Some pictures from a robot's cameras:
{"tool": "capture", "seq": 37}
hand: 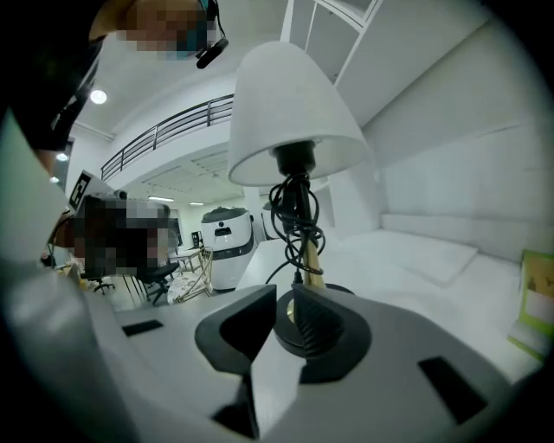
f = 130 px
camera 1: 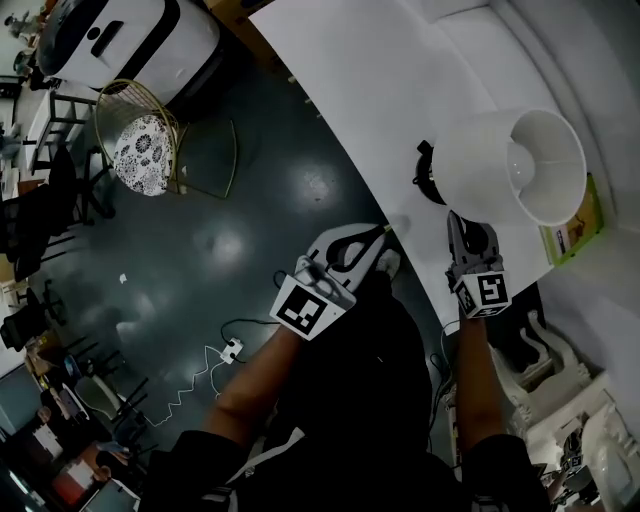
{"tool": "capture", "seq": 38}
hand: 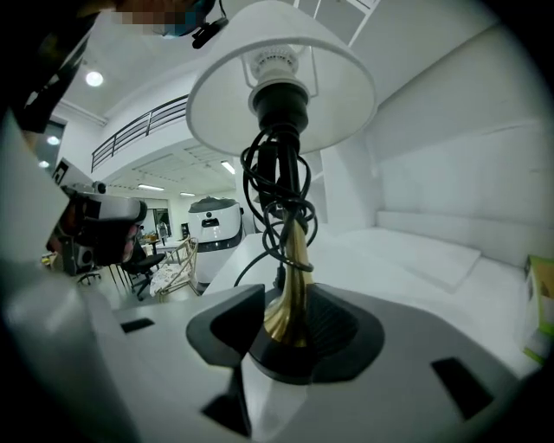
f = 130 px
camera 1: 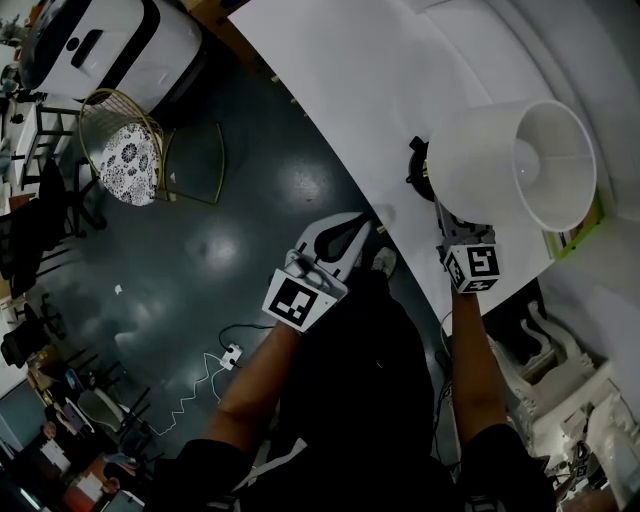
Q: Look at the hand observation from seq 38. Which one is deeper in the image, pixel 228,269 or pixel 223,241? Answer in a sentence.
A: That would be pixel 223,241.
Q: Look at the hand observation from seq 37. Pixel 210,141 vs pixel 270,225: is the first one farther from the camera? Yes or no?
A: Yes.
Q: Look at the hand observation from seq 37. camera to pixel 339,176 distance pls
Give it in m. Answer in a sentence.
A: I'd estimate 0.48 m.
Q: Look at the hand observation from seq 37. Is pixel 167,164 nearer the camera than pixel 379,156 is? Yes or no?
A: No.
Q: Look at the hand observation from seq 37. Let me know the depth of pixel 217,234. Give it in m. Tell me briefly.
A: Maybe 1.22 m.
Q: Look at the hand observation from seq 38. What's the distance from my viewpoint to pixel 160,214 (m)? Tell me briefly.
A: About 3.89 m.
